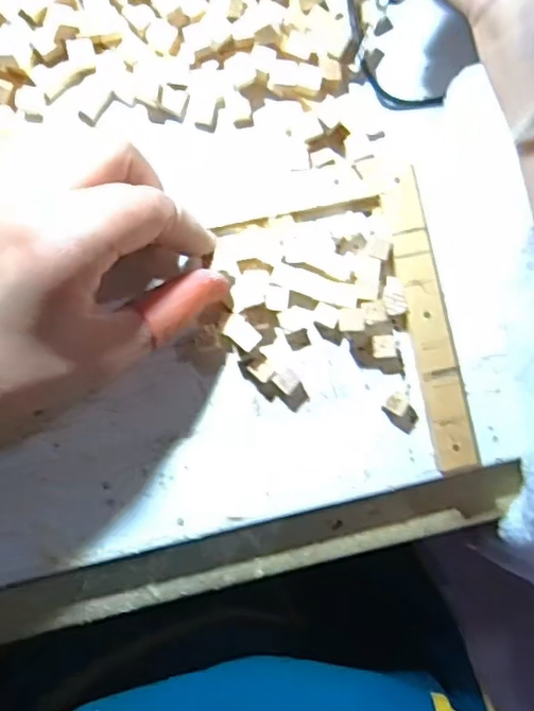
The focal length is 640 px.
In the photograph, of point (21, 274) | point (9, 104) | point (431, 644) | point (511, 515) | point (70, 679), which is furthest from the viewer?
point (431, 644)

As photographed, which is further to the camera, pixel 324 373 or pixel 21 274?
pixel 324 373

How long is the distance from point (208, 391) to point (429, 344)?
0.353 ft

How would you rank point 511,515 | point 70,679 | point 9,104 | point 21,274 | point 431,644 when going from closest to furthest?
point 21,274 → point 9,104 → point 511,515 → point 70,679 → point 431,644

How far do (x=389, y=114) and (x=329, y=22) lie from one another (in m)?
0.051

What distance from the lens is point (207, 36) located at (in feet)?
0.955

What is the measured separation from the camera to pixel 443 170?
1.001 feet

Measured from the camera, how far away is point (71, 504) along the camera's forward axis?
0.301m

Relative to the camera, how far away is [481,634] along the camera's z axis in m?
0.460

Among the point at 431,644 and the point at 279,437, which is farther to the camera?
the point at 431,644

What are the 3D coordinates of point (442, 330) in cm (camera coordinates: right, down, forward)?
(8.5, -1.2, 30.5)

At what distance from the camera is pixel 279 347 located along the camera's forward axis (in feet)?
1.005

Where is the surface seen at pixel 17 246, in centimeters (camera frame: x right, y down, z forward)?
(-8.2, -3.6, 21.8)

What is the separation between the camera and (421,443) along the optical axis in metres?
0.310

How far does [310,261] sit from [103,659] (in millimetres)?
272

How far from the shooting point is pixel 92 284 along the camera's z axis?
0.233 m

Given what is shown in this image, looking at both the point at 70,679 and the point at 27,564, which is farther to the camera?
the point at 70,679

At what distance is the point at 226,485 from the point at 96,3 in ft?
0.740

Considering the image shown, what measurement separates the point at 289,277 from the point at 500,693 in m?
0.345

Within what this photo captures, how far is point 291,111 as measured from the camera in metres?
0.305

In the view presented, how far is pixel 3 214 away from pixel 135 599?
0.629ft

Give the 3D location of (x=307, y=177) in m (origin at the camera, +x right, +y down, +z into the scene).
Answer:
(0.019, -0.085, 0.303)

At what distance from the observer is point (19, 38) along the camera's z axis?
28.2cm
